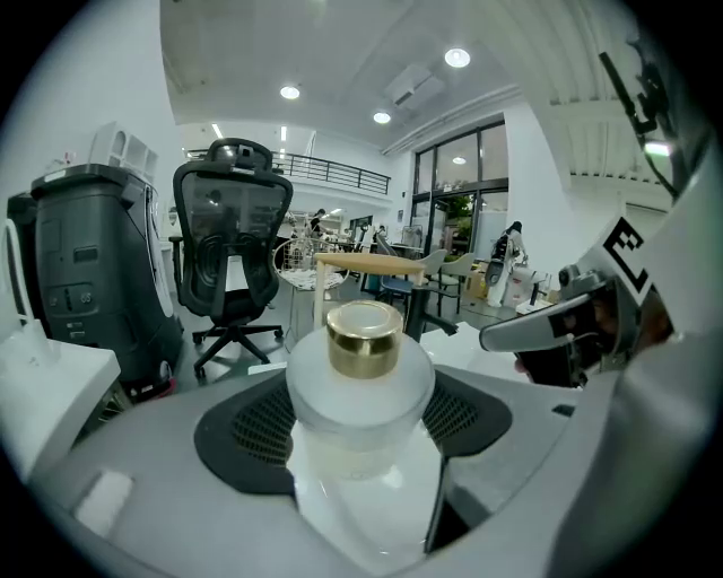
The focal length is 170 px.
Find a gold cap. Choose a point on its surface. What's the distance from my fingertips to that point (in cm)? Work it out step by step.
Where the fingertips would meet: at (371, 364), depth ≈ 11.0 cm
Gold cap: at (365, 330), depth ≈ 5.4 cm
Forward = object depth − fingertip depth = 5.4 − 11.0 = -5.6 cm
Right of the fingertips ≈ -0.6 cm
Down from the fingertips ≈ -3.9 cm
Distance = √(forward² + right² + down²) = √((-5.6)² + (-0.6)² + (-3.9)²) = 6.9 cm
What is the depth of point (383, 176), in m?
5.911
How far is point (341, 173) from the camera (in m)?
5.368
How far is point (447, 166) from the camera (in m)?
4.517
